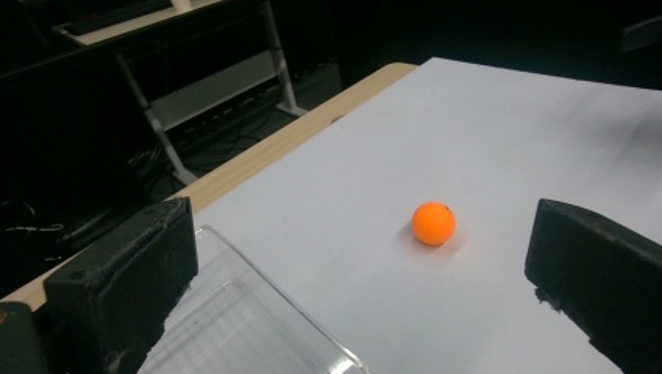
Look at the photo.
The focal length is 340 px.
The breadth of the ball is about 4.2 centimeters.
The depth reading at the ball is 31.0 centimeters.
